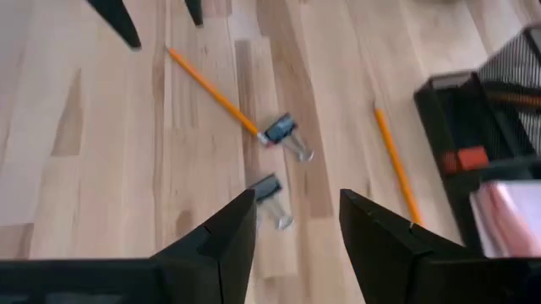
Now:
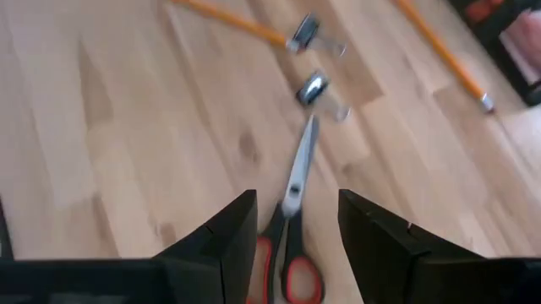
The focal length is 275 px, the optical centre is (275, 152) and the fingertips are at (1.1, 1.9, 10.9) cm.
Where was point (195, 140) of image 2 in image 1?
[140, 200]
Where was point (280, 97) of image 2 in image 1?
[232, 185]
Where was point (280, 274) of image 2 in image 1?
out of view
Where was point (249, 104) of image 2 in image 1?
[202, 182]
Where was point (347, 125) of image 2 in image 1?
[286, 237]
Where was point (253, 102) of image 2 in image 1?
[206, 181]
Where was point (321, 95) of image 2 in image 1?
[272, 197]
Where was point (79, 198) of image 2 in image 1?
[15, 220]
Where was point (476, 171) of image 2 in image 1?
out of view
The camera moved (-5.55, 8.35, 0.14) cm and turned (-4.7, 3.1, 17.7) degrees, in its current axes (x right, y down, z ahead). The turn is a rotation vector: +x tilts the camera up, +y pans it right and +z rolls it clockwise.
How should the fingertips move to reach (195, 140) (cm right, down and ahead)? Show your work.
Same point in image 1: (140, 200)
Lens distortion: small
With the camera's turn undone = (140, 200) rotated by (4.7, -3.1, -17.7) degrees = (142, 220)
Shift in y = 220 - 140 = 80 px
Pixels from centre = 220 - 152 = 68 px
Depth = (focal length * move down - pixels from centre * move ahead) / shift = (275 * 8.35 - 68 * 0.14) / 80 = (2296.25 - 9.52) / 80 = 2286.73 / 80 = 28.6 cm
Right of the camera = (x - centre x) * depth / focal length = (195 - 275) * 28.6 / 275 = -8.3 cm
Down from the camera = (y - centre y) * depth / focal length = (140 - 152) * 28.6 / 275 = -1.2 cm
Offset = (right, down, depth) - fingertips = (-8.3, -1.2, 28.6) - (1.1, 1.9, 10.9) = (-9.4, -3.1, 17.7) cm
Would the fingertips close on that exact spot? no
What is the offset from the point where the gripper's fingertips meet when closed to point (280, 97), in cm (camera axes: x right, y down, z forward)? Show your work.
Same point in image 1: (232, 185)
Lens distortion: small
With the camera's turn undone = (232, 185) rotated by (4.7, -3.1, -17.7) degrees = (226, 177)
Shift in y = 177 - 97 = 80 px
Pixels from centre = 177 - 152 = 25 px
Depth = (focal length * move down - pixels from centre * move ahead) / shift = (275 * 8.35 - 25 * 0.14) / 80 = (2296.25 - 3.5) / 80 = 2292.75 / 80 = 28.7 cm
Right of the camera = (x - centre x) * depth / focal length = (280 - 275) * 28.7 / 275 = 0.5 cm
Down from the camera = (y - centre y) * depth / focal length = (97 - 152) * 28.7 / 275 = -5.7 cm
Offset = (right, down, depth) - fingertips = (0.5, -5.7, 28.7) - (1.1, 1.9, 10.9) = (-0.6, -7.6, 17.8) cm
Would the fingertips close on that exact spot? no
